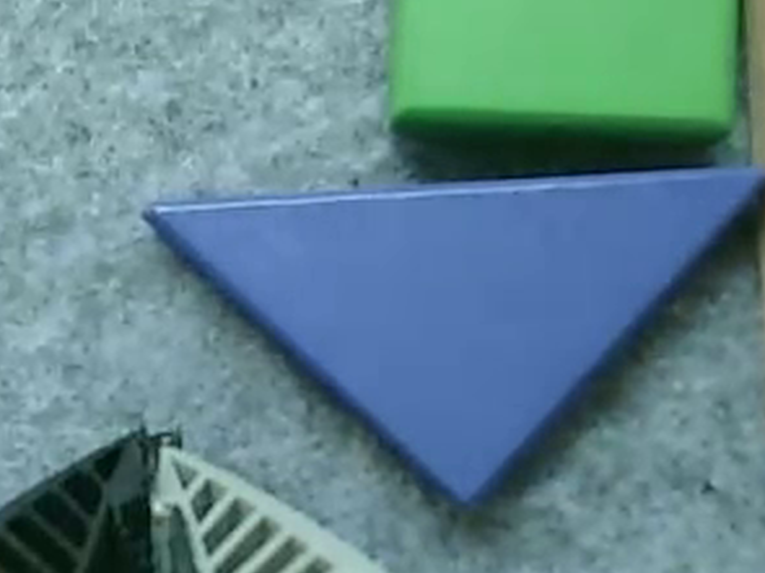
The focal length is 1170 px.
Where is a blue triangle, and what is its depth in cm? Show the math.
Location: (473, 309)
Opposite edges: (455, 186), (476, 499)
Span in pixels = sqrt((476 - 455)^2 + (499 - 186)^2) = 314 px
Actual span: about 3.1 cm
Distance from the camera = focal length * actual span / span in pixels = 1170 * 3.1 / 314 = 11.6 cm
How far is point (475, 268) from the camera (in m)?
0.12
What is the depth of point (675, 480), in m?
0.12
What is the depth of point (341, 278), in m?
0.12
